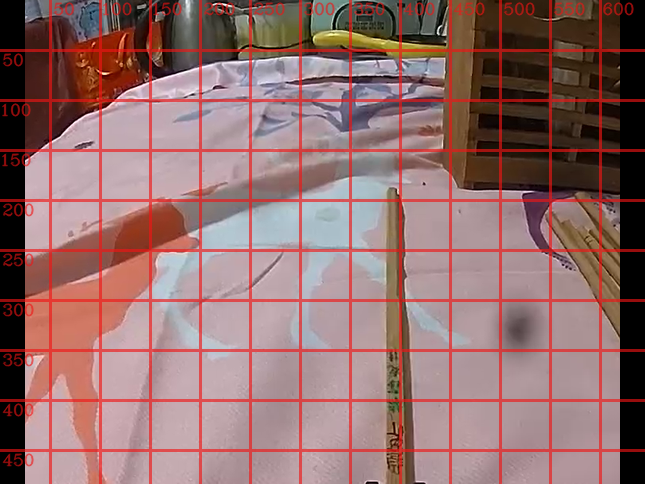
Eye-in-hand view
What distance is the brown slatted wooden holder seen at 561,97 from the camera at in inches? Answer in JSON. {"value_in": 10.3}
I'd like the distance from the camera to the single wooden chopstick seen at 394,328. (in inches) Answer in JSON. {"value_in": 6.9}
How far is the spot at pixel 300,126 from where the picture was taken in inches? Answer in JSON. {"value_in": 15.9}
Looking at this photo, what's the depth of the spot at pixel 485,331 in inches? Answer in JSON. {"value_in": 6.8}
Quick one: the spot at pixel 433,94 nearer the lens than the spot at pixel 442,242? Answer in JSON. {"value": false}
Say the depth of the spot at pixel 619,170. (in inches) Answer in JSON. {"value_in": 11.0}
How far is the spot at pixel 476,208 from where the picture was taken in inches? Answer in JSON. {"value_in": 10.2}
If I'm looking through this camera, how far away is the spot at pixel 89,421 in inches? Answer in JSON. {"value_in": 5.7}
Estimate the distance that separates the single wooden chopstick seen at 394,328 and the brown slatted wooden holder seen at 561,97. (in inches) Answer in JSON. {"value_in": 7.4}
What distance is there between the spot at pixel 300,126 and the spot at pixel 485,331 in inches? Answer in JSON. {"value_in": 10.9}
